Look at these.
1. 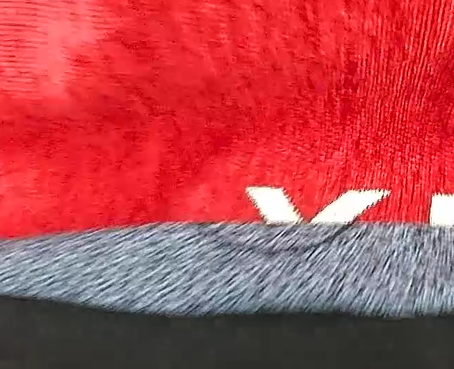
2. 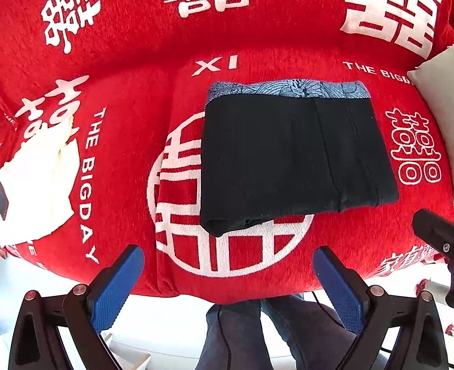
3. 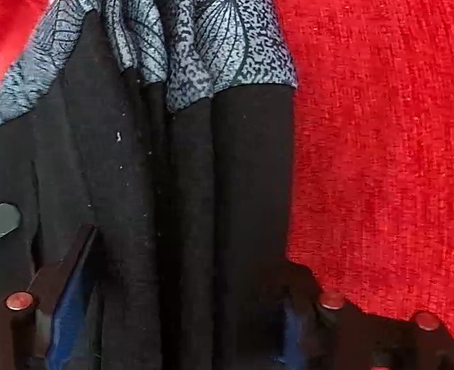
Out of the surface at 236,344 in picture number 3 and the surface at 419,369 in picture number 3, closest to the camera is the surface at 419,369 in picture number 3.
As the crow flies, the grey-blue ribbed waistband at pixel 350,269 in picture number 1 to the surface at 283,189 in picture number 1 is 55mm.
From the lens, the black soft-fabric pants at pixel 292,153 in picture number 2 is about 257mm away.
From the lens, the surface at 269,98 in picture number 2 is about 274mm away.
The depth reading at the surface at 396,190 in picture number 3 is 114mm.
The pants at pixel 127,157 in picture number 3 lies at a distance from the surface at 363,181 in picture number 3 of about 84mm.
